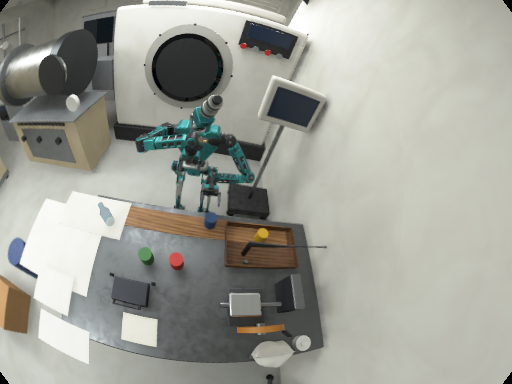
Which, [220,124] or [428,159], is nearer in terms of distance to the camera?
[428,159]

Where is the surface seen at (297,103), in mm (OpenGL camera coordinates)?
(314, 670, -1296)

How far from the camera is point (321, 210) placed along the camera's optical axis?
1252mm

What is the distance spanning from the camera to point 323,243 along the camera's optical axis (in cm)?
116.2

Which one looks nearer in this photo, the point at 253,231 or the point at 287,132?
the point at 253,231

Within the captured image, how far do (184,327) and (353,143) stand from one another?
4.624 feet

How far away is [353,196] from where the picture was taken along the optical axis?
96.7 cm

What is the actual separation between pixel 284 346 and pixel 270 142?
2394 mm

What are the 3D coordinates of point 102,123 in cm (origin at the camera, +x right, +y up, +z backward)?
(-206.2, 92.0, -182.1)

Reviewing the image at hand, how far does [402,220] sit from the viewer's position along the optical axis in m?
0.633

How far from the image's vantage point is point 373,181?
2.734 feet

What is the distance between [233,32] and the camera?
150.1 cm

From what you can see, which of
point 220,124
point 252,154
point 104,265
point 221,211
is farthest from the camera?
point 252,154

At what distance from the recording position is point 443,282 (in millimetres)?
374

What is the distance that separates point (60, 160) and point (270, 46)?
307.3 cm

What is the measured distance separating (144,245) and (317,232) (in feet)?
3.733

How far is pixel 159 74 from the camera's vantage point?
173.3cm

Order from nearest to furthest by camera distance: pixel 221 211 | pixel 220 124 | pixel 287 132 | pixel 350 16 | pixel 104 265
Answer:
pixel 104 265 → pixel 350 16 → pixel 287 132 → pixel 221 211 → pixel 220 124

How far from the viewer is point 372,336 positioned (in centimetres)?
58.6

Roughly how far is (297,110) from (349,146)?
1.733 ft

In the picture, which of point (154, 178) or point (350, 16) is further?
point (154, 178)

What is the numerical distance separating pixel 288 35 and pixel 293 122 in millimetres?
1140

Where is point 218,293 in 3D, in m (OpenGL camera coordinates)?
(-0.211, -0.570, -0.939)
